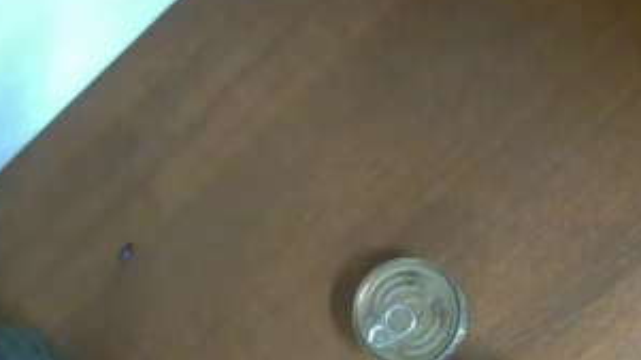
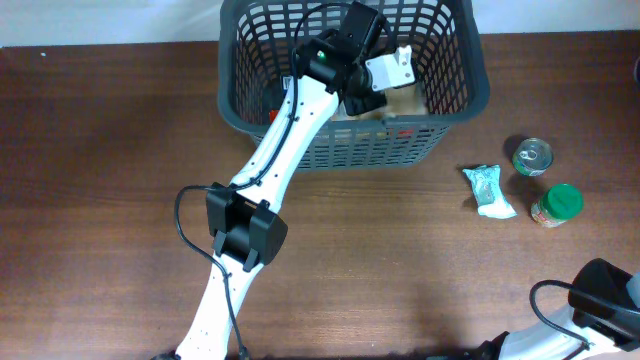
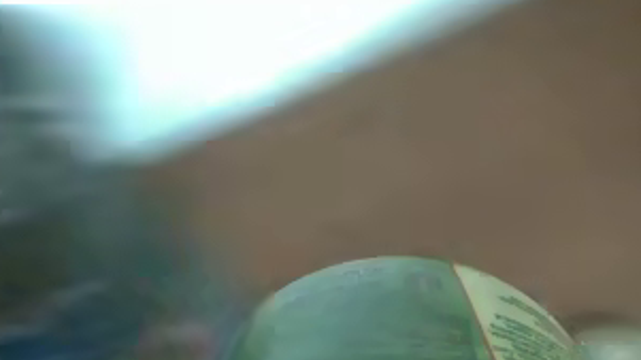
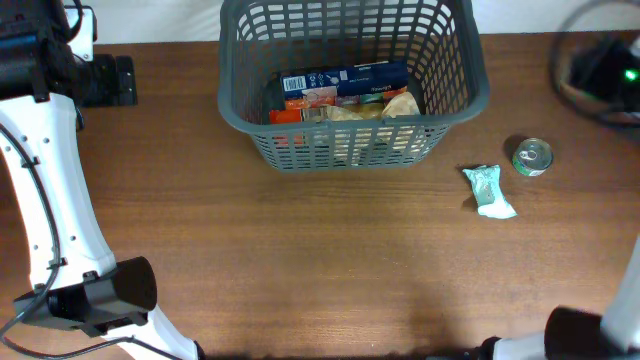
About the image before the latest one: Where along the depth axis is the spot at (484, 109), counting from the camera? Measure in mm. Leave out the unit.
540
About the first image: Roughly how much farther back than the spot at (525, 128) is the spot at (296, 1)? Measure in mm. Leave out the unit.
93
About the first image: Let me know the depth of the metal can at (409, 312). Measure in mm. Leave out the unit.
460
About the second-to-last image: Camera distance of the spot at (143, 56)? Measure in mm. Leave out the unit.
543
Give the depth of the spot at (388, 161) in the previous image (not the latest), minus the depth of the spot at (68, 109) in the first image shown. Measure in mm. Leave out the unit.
-90
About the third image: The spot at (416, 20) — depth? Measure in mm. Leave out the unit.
594
